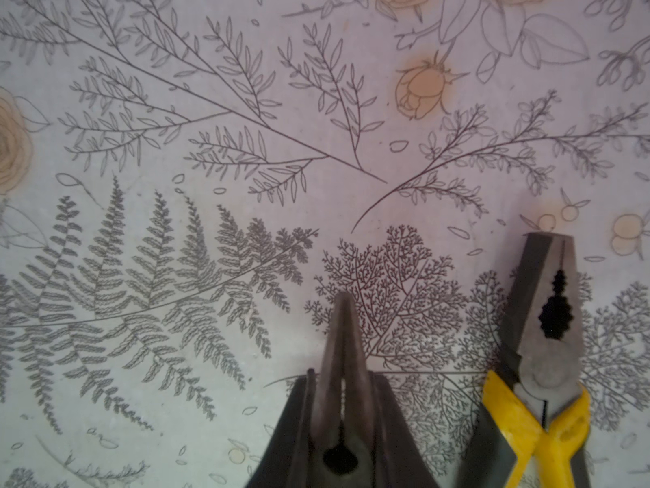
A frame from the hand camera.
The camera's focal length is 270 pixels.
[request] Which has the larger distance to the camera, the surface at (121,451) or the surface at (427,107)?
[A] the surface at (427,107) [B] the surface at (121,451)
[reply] [B] the surface at (121,451)
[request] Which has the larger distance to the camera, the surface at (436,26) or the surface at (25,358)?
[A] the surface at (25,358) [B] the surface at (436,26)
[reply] [A] the surface at (25,358)
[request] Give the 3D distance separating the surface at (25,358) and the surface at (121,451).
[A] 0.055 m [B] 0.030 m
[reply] [A] 0.055 m
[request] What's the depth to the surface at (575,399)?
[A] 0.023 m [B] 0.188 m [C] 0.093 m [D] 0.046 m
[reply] [C] 0.093 m
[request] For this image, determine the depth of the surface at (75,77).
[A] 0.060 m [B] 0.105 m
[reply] [B] 0.105 m
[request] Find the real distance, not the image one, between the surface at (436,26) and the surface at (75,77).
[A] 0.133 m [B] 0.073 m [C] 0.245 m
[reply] [A] 0.133 m
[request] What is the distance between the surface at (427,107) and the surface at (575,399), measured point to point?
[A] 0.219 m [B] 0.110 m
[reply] [B] 0.110 m
